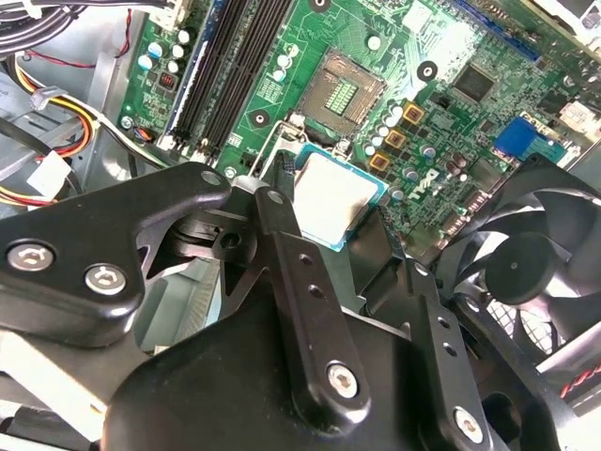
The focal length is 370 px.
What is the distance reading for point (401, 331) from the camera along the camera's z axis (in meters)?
0.096

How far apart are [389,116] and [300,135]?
5.7cm

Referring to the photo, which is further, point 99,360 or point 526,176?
point 526,176

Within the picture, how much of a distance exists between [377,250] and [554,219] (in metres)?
0.105

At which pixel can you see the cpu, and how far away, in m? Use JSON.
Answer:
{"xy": [340, 200], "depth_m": 0.149}

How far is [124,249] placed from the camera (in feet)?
0.230

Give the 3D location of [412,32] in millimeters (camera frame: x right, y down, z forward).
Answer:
(65, -109, 211)

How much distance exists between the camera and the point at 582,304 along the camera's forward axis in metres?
0.147

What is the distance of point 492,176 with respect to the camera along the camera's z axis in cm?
23.6

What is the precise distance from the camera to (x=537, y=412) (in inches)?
3.53

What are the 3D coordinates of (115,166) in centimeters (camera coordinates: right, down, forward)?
(-13.3, -4.1, 26.6)

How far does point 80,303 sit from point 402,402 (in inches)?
2.42

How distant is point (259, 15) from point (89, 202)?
0.564 ft

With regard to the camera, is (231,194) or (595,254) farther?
(595,254)

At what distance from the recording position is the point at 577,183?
17.4cm

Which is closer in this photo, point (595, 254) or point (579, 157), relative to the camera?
point (595, 254)

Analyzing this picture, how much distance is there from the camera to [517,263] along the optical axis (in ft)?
0.578

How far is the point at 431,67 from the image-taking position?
221mm
